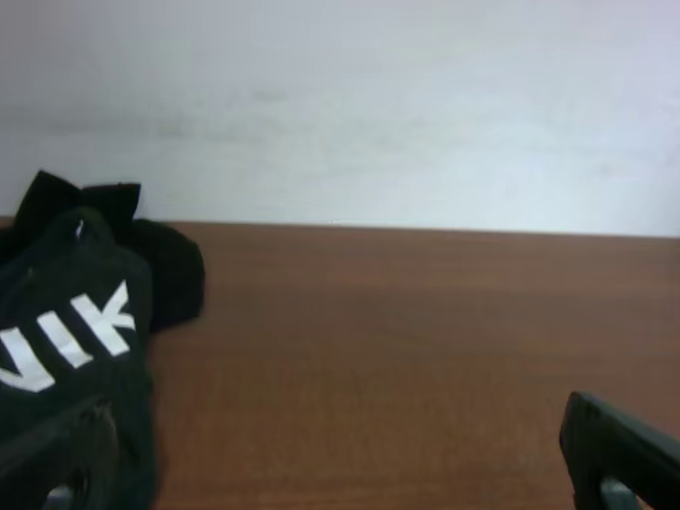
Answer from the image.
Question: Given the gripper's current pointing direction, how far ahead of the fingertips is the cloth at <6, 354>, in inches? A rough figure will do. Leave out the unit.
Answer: 8

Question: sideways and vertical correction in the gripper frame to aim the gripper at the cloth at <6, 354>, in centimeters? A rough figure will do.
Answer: 26 left, 15 down

